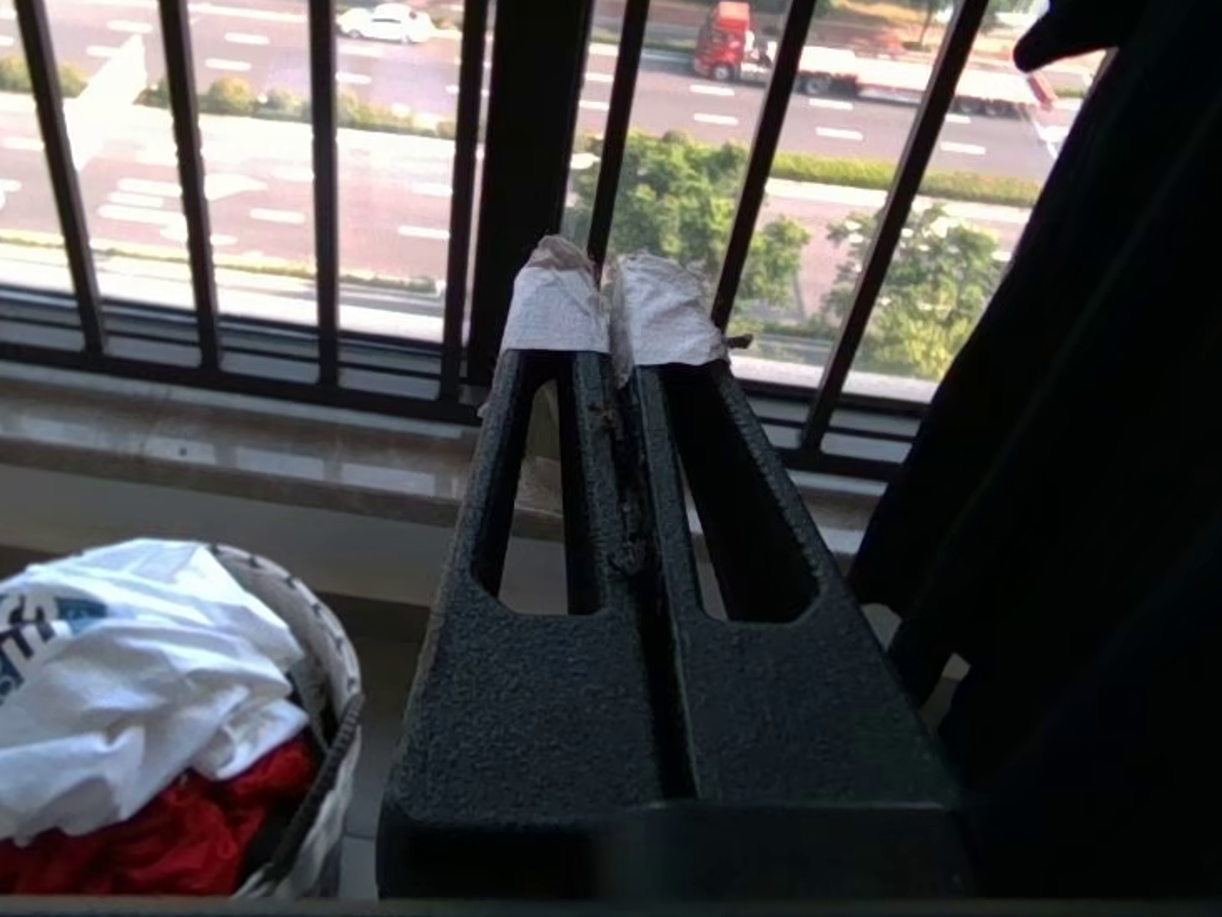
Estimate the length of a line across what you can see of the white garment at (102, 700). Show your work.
Real size ~ 19.6 cm
Edge pixels: (48, 563), (143, 803)
Size in pixels = sqrt((143 - 48)**2 + (803 - 563)**2) = 258 px
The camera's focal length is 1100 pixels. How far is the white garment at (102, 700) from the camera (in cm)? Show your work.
Distance from the camera = focal length * real size / size in pixels = 1100 * 19.6 / 258 = 83.6 cm
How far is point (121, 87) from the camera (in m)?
0.992
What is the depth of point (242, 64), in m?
0.965
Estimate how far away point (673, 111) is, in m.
0.955
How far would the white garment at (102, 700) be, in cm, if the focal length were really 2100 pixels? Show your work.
Distance from the camera = focal length * real size / size in pixels = 2100 * 19.6 / 258 = 159.5 cm
